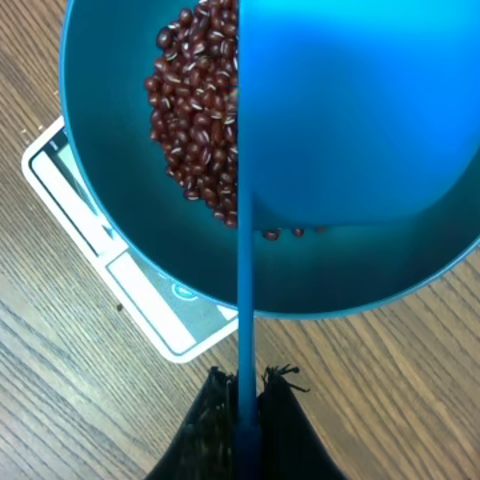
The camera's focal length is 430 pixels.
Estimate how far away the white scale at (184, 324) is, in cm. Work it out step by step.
True size ≈ 15.2 cm
Edges: (30, 145), (210, 346)
Size in pixels = √((210 − 30)² + (346 − 145)²) = 270 px
Distance = focal length × true size / size in pixels = 430 × 15.2 / 270 = 24.2 cm
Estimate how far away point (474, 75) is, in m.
0.15
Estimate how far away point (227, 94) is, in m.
0.19
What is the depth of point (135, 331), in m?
0.27
